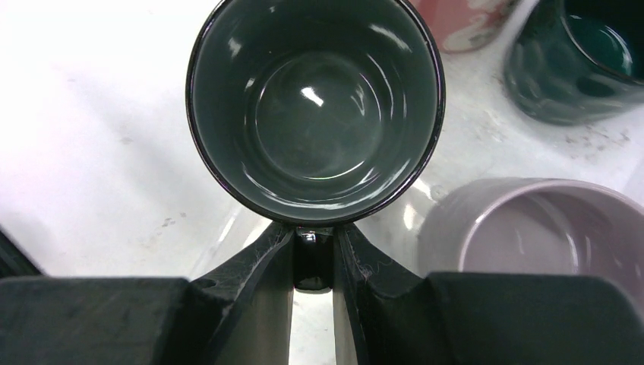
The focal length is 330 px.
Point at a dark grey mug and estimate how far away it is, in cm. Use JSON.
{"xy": [314, 106], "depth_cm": 14.1}
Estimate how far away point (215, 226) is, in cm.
26.5
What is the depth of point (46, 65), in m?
0.312
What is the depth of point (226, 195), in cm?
26.6
